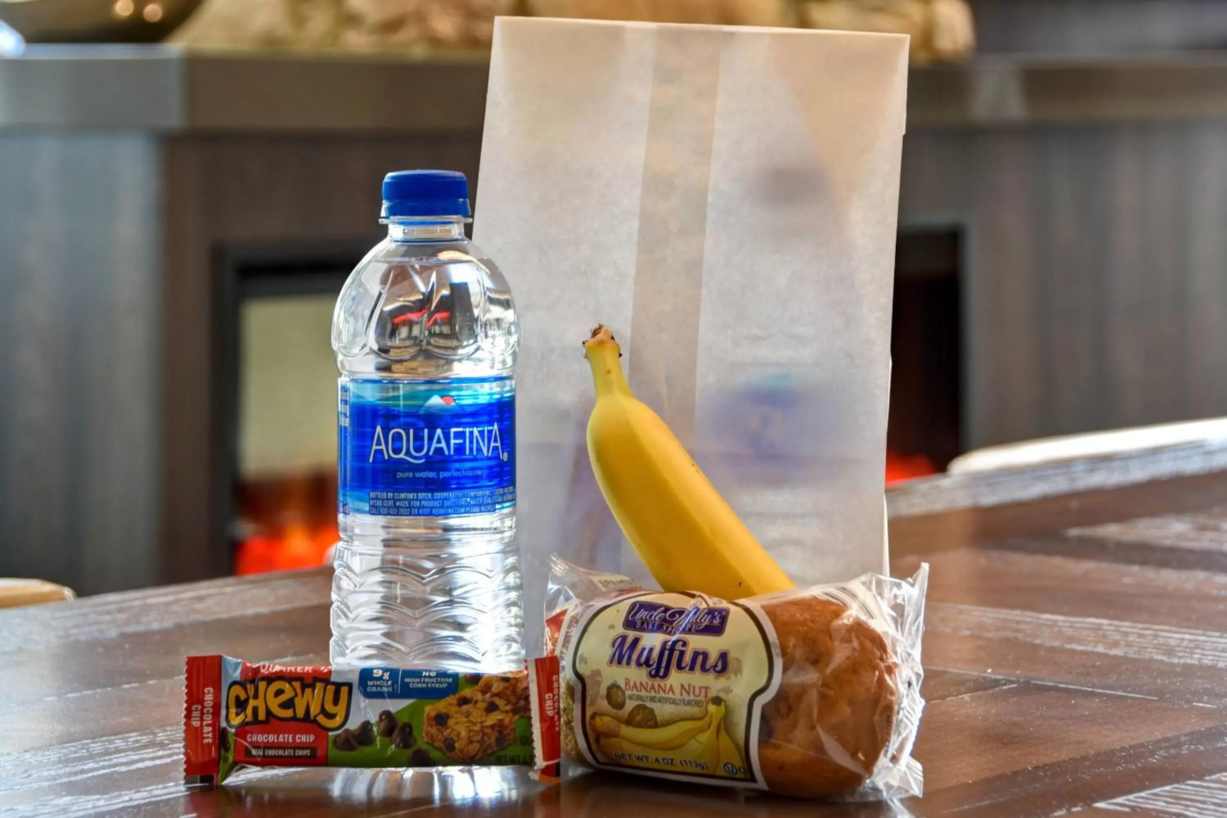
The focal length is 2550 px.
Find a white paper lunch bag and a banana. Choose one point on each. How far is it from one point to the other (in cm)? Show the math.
White paper lunch bag: pixel (700, 268), depth: about 95.5 cm
Banana: pixel (668, 493), depth: about 90.3 cm
Difference across the image: about 8.4 cm
Depth difference = 95.5 - 90.3 = 5.2 cm
Distance = sqrt(difference across the image^2 + depth difference^2) = sqrt(8.4^2 + 5.2^2) = 9.9 cm
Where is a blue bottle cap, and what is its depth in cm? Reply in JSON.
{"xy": [425, 194], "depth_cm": 90.3}
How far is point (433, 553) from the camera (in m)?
1.029
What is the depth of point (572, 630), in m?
0.862
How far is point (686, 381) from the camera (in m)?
0.949
